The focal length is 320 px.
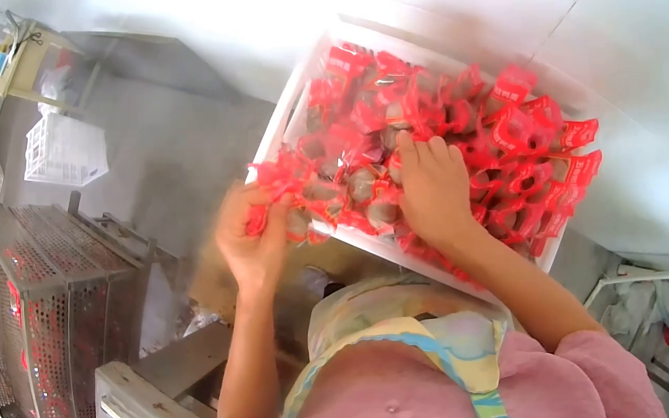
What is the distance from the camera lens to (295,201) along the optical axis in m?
0.323

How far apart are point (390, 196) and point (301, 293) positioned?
2.839 ft

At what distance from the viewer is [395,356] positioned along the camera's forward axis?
0.821ft

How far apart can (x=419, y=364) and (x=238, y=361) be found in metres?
0.192

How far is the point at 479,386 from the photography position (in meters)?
0.185

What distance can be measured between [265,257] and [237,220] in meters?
0.044

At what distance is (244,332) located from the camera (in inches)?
12.21

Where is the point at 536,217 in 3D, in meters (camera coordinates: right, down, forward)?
(0.271, 0.010, 0.371)

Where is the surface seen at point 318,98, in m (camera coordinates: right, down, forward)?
(-0.028, -0.192, 0.539)

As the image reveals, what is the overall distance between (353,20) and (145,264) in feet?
3.208

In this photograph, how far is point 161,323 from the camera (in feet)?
4.537

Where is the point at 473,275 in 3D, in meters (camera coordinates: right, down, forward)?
(0.143, 0.068, 0.305)

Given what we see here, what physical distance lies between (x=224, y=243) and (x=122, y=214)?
1.617 metres

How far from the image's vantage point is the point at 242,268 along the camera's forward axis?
301mm

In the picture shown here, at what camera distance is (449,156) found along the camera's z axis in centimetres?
33.8

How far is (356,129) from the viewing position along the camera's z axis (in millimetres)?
498

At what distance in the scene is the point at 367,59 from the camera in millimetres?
502
